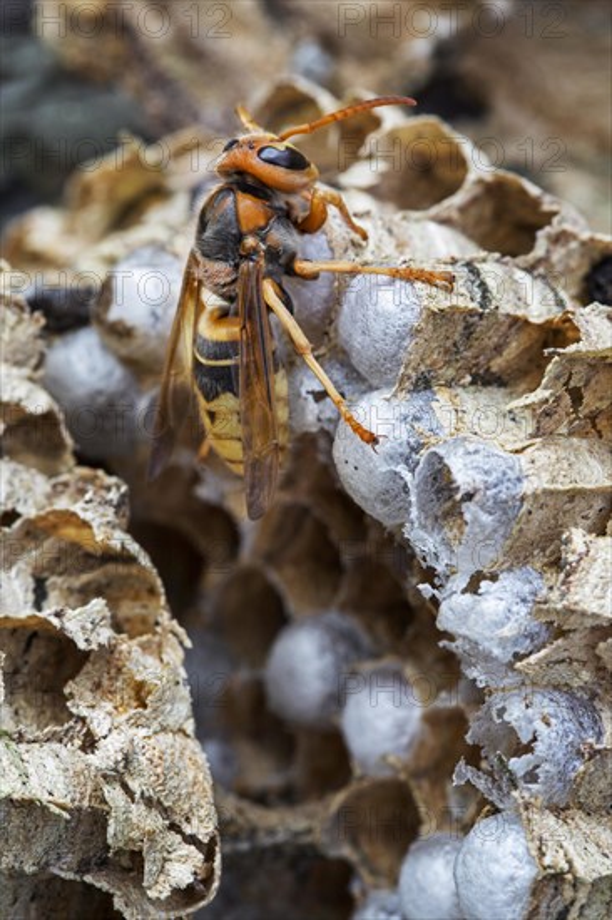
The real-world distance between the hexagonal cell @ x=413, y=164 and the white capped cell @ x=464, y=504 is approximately 3.7 centimetres.
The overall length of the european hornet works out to 2.7 centimetres.
